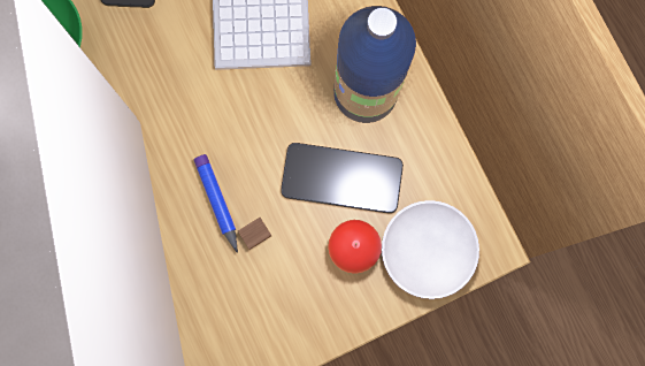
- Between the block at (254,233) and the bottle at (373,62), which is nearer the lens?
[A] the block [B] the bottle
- B
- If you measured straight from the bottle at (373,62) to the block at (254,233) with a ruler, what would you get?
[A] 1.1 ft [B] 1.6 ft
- A
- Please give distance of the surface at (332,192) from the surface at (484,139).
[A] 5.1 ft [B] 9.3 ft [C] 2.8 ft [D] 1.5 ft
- D
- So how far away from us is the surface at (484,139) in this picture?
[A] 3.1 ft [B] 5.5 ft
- B
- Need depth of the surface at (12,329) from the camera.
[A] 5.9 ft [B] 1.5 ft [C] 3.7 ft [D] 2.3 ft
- D
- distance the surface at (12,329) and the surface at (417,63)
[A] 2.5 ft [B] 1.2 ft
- A
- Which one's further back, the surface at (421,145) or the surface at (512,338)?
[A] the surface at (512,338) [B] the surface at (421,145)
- A
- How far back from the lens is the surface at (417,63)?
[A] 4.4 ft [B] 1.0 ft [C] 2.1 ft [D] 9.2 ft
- A
